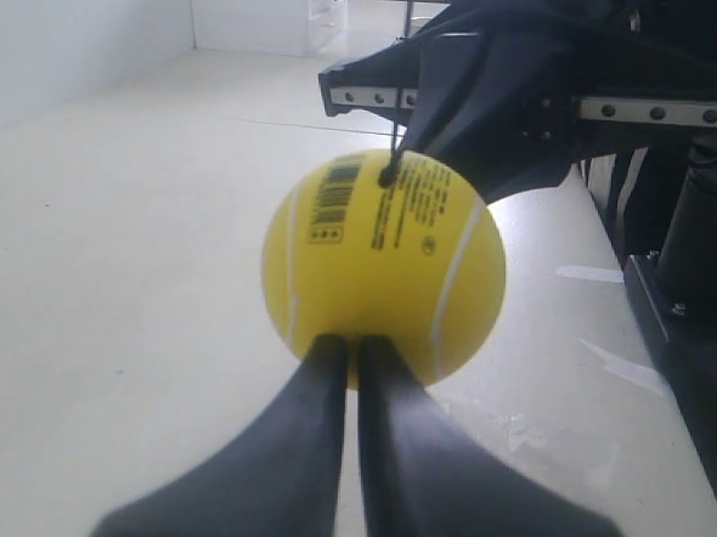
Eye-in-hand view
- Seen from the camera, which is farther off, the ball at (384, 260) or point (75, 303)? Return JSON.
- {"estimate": "point (75, 303)"}
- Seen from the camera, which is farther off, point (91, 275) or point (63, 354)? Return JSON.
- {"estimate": "point (91, 275)"}
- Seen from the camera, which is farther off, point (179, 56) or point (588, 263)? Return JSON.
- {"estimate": "point (179, 56)"}
